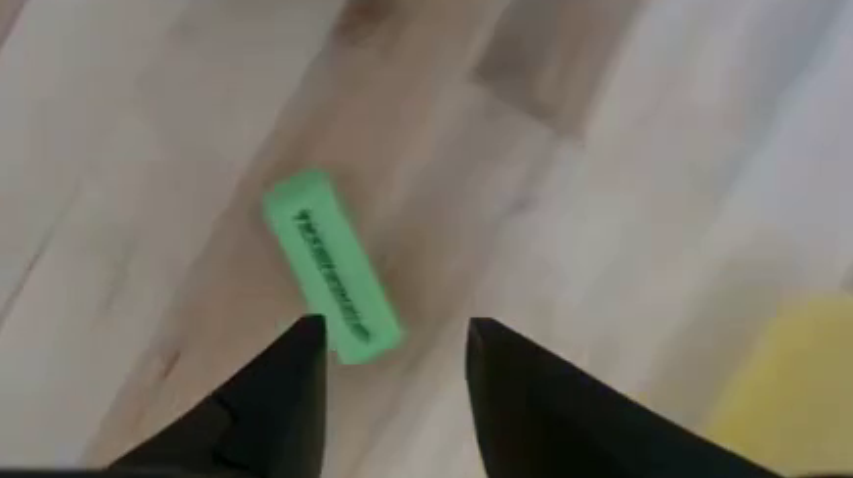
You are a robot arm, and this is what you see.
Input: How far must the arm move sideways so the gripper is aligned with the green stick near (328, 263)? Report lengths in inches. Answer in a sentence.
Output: The side-to-side move that centers the gripper on the green stick near (328, 263) is 0.5 inches left.
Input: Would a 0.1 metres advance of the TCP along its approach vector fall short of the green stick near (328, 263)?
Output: No.
